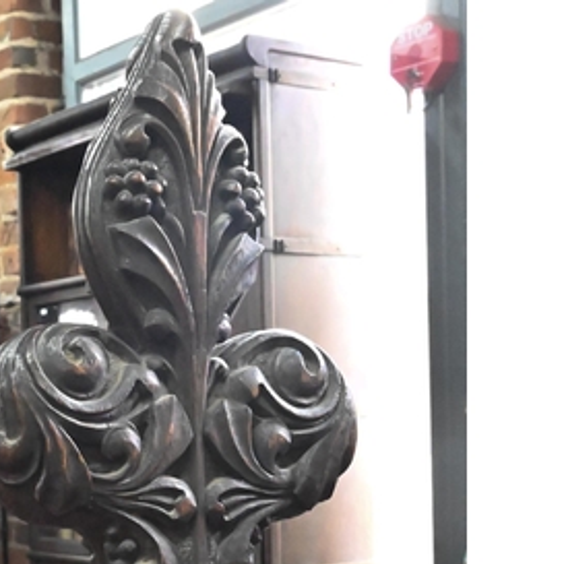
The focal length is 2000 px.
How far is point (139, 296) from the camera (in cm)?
121.4
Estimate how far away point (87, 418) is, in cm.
119.4
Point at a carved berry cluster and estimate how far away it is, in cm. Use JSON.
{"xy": [135, 186], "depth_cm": 121.0}
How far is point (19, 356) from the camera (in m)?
1.187
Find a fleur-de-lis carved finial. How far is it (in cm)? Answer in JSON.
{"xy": [162, 540], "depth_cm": 121.0}
